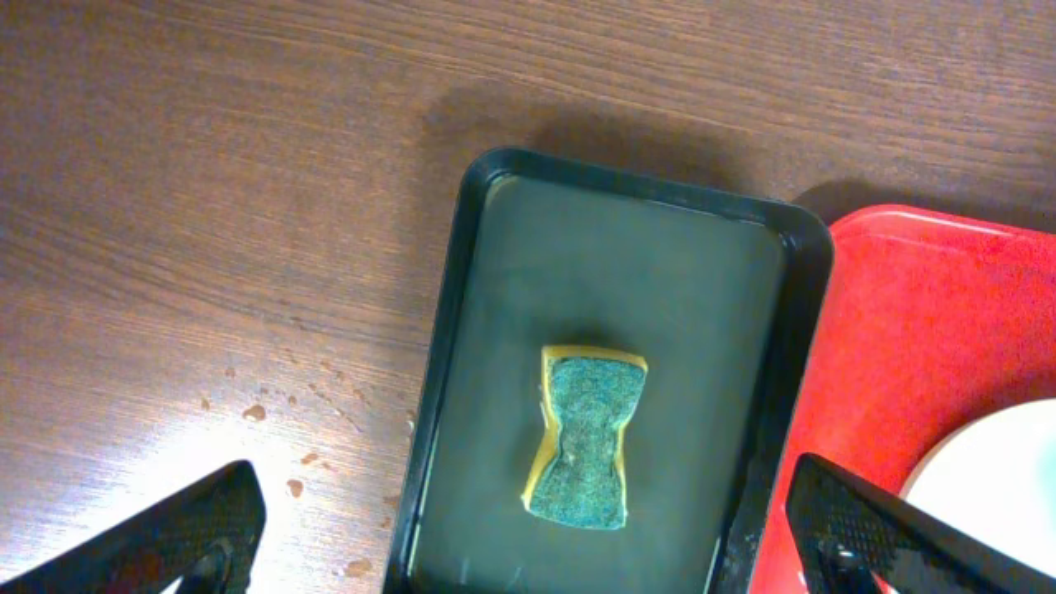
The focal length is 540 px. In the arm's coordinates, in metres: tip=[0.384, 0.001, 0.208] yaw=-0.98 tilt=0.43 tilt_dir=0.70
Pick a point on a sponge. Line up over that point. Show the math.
Sponge: pixel (573, 495)
Going straight down, the gripper lands at: (546, 346)
Error right in the image ≈ 0.016 m
Error up in the image ≈ -0.079 m
Image right, in the arm's axes = (cos(yaw), sin(yaw)) = (cos(-0.98), sin(-0.98)) = (0.557, -0.830)
Image up, in the arm's axes = (-sin(yaw), cos(yaw)) = (0.830, 0.557)
Move = error right × image right + error up × image up = 0.016 × (0.557, -0.830) + (-0.079) × (0.830, 0.557) = (-0.057, -0.057) m
Target = tip + move = (0.384, 0.001) + (-0.057, -0.057) = (0.327, -0.056) m
Length of the move = √((-0.057)² + (-0.057)²) = 0.081 m
Already lined up (within 0.02 m)? 0.081 ≥ 0.02, so no
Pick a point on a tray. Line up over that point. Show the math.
Tray: pixel (611, 258)
Going straight down, the gripper lands at: (546, 346)
Error right in the image ≈ 0.036 m
Error up in the image ≈ 0.049 m
Image right, in the arm's axes = (cos(yaw), sin(yaw)) = (cos(-0.98), sin(-0.98)) = (0.557, -0.830)
Image up, in the arm's axes = (-sin(yaw), cos(yaw)) = (0.830, 0.557)
Move = error right × image right + error up × image up = 0.036 × (0.557, -0.830) + 0.049 × (0.830, 0.557) = (0.061, -0.003) m
Target = tip + move = (0.384, 0.001) + (0.061, -0.003) = (0.445, -0.002) m
Length of the move = √(0.061² + (-0.003)²) = 0.061 m
Already lined up (within 0.02 m)? 0.061 ≥ 0.02, so no
